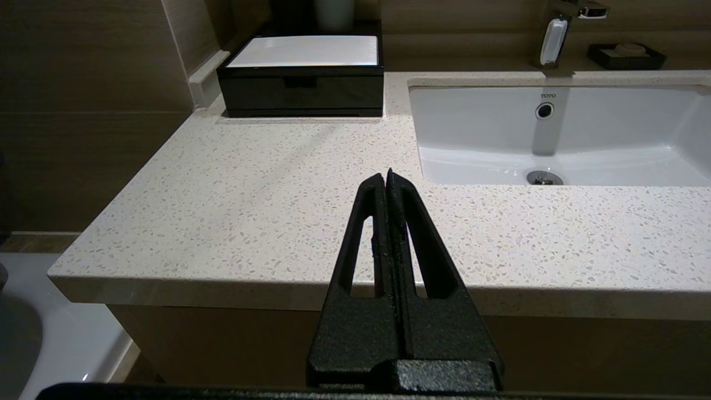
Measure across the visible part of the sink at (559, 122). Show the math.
True size ≈ 15.2 cm
Endpoints: (559, 86), (559, 176)
Size in pixels = 176 - 86 = 90 px
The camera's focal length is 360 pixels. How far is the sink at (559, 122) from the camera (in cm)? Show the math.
Depth = focal length · true size / size in pixels = 360 · 15.2 / 90 = 60.8 cm
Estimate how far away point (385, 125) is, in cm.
48.4
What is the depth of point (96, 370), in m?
0.468
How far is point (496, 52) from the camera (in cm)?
67.5
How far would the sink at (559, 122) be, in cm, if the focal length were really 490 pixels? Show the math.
Depth = focal length · true size / size in pixels = 490 · 15.2 / 90 = 82.8 cm
